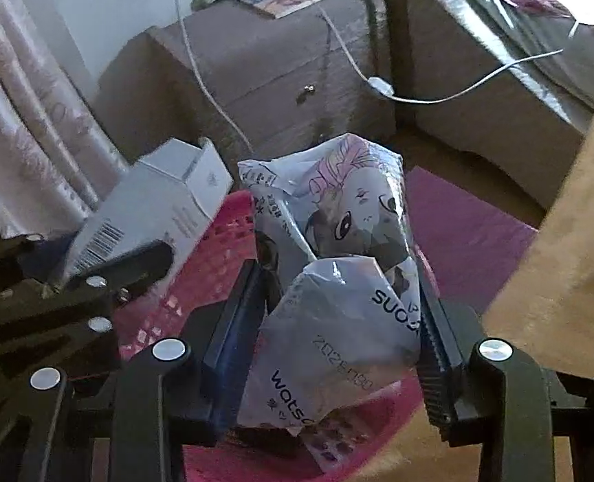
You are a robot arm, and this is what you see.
From the look of it, the spot at pixel (35, 307) is 12 cm from the camera.
Of the spot at pixel (575, 208) and the spot at pixel (407, 7), the camera is closer to the spot at pixel (575, 208).
From the lens, the spot at pixel (220, 44) is about 76 cm away.
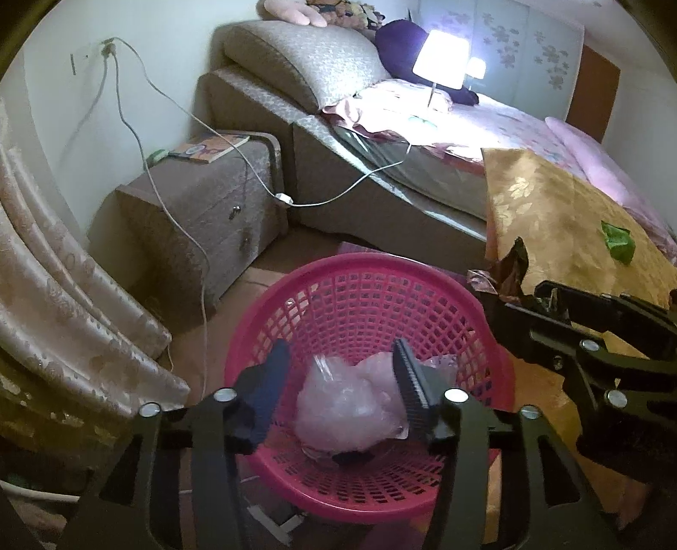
From the look of it, the spot at pixel (486, 117) is 102 cm from the camera.
Of the spot at pixel (313, 118) and the spot at pixel (341, 216), the camera is closer to the spot at pixel (313, 118).
From the lens, the spot at pixel (317, 118) is about 77 cm away.
